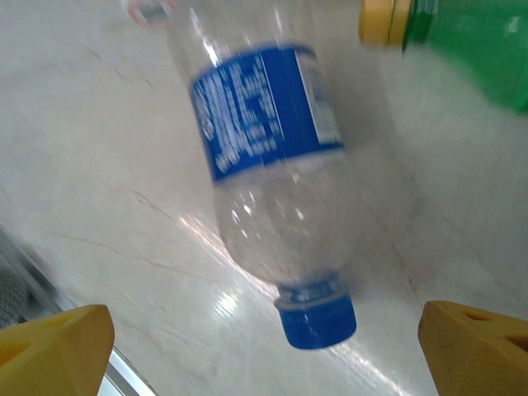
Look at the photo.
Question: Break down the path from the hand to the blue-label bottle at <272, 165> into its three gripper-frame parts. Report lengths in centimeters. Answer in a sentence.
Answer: Expressed in the hand's own frame, the displacement to the blue-label bottle at <272, 165> is 0.3 cm right, 3.3 cm up and 3.8 cm forward.

